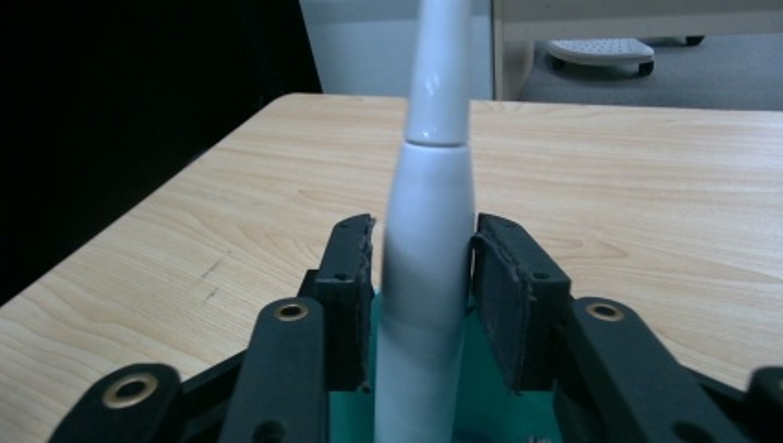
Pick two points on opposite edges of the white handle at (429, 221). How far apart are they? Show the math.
Real size ≈ 2.0 cm
Edge pixels: (387, 219), (473, 224)
Apparent size = √((473 − 387)² + (224 − 219)²) = 86 px
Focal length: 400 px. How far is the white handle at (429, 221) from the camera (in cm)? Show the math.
Distance from the camera = focal length × real size / apparent size = 400 × 2.0 / 86 = 9.3 cm
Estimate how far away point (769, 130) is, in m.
0.303
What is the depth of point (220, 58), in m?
1.247
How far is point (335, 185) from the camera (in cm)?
35.2
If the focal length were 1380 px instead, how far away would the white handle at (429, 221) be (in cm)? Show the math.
Distance from the camera = focal length × real size / apparent size = 1380 × 2.0 / 86 = 32.1 cm
